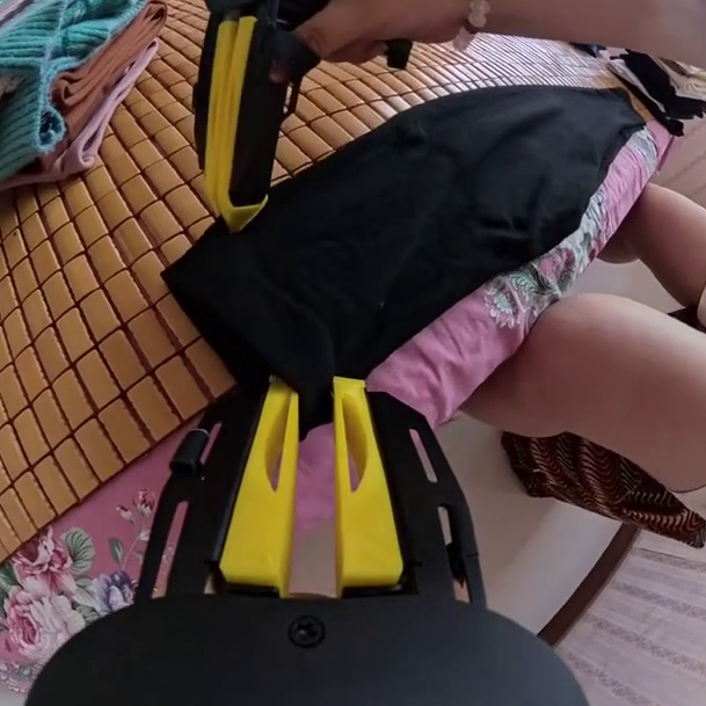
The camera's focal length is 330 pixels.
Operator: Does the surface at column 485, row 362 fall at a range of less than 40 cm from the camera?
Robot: yes
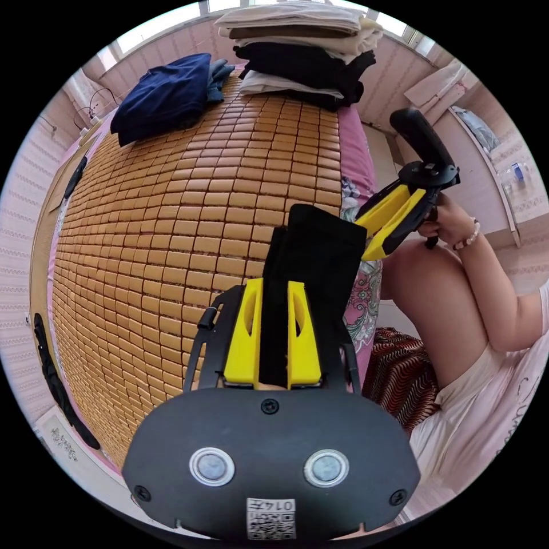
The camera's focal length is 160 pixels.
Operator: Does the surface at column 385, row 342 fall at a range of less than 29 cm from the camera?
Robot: no
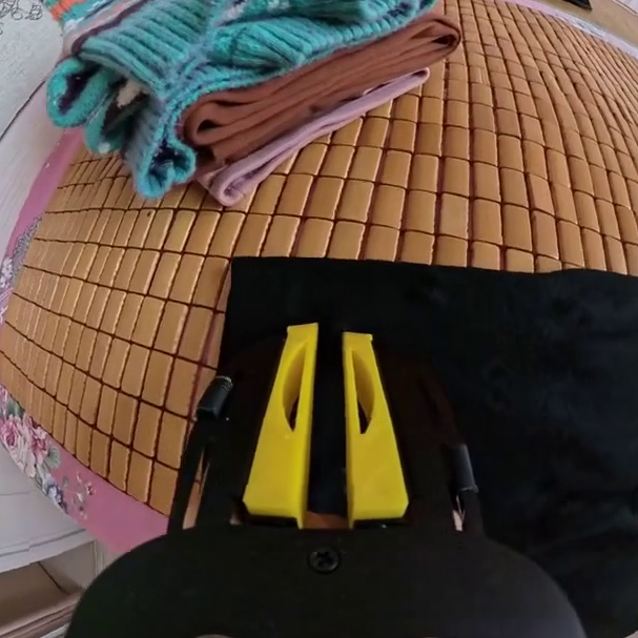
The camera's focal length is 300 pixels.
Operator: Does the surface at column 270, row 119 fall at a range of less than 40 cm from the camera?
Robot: yes
